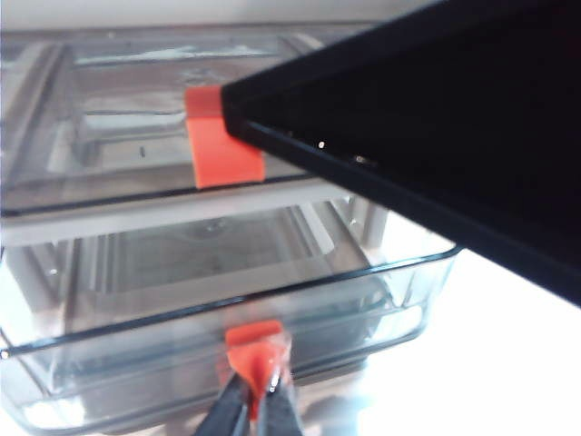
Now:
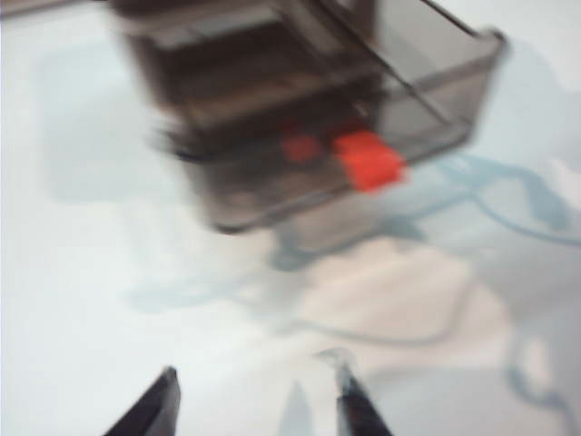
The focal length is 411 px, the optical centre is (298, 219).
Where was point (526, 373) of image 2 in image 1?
out of view
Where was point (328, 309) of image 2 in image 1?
out of view
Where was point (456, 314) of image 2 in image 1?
out of view
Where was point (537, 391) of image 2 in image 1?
out of view
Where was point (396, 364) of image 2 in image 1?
out of view
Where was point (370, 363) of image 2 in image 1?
out of view
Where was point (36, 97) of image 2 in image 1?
out of view
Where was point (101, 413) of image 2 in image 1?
out of view
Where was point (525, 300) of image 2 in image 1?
out of view
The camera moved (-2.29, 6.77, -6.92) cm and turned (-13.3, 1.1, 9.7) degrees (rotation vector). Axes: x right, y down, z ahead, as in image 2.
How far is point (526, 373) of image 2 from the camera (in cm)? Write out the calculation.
Same point in image 1: out of view, so can't triangulate
Depth by eye ≈ 18.1 cm
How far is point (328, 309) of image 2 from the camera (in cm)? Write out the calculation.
Same point in image 1: out of view, so can't triangulate
Depth by eye ≈ 20.5 cm
